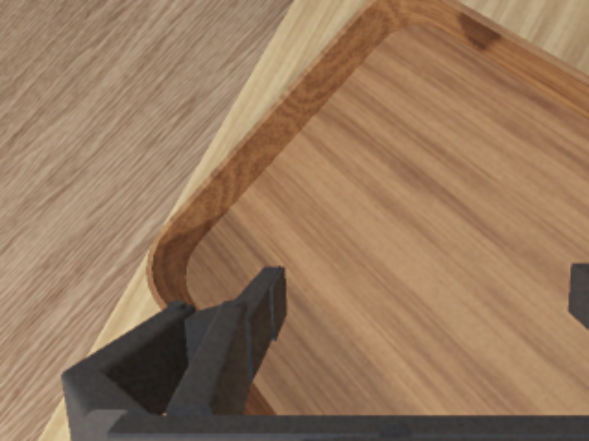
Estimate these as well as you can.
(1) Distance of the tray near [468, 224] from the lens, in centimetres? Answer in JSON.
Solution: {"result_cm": 21.8}
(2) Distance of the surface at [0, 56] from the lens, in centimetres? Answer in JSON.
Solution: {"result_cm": 43.6}
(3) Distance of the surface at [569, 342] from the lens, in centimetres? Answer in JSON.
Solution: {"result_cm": 18.6}
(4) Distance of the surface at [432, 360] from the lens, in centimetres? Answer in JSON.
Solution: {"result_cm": 20.9}
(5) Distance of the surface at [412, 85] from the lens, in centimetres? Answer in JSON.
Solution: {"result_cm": 25.1}
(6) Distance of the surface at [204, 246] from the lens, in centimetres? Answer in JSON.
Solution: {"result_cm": 28.2}
